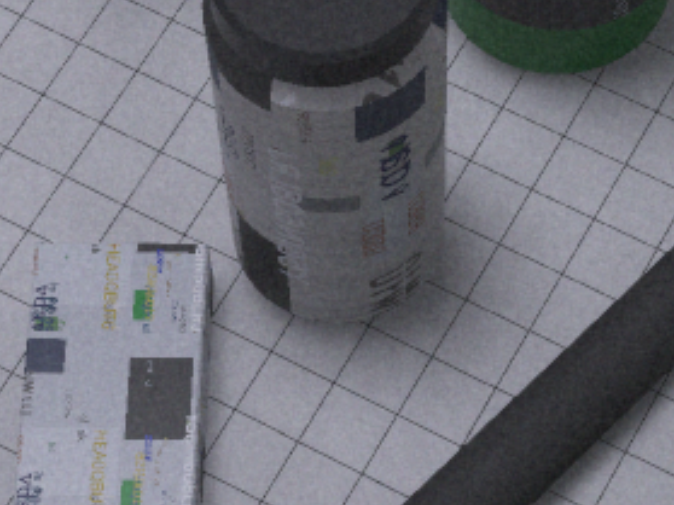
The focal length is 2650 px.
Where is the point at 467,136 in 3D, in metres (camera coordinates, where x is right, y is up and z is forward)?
(0.039, 0.035, 0.789)

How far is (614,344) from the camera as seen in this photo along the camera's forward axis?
72.8cm

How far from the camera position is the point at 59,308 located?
740 mm

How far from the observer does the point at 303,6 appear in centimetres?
64.0

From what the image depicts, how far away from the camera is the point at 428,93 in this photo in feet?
2.196

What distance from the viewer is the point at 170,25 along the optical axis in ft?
2.657

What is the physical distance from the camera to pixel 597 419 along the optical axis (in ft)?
2.376

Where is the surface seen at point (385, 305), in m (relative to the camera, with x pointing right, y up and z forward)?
(0.014, -0.015, 0.753)

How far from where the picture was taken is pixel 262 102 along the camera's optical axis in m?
0.654

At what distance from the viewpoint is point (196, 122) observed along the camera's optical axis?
2.605 ft

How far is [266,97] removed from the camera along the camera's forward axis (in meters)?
0.651
